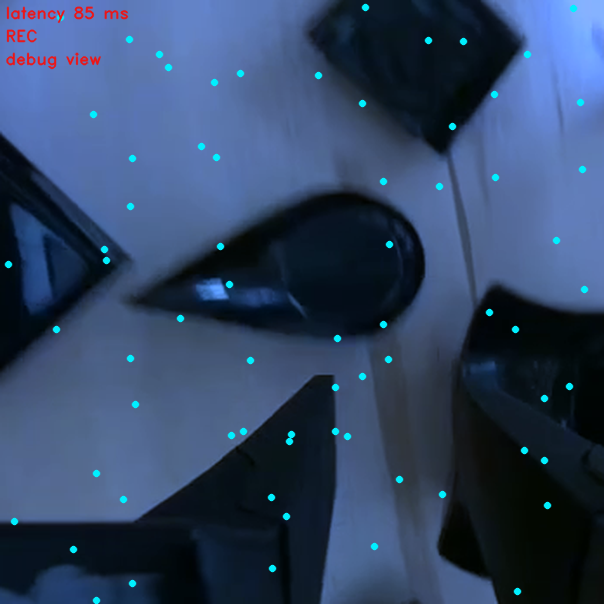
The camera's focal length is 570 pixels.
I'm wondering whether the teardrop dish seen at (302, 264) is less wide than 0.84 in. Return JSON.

{"estimate": false}

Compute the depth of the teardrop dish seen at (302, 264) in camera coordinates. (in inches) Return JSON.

{"estimate_in": 6.9}

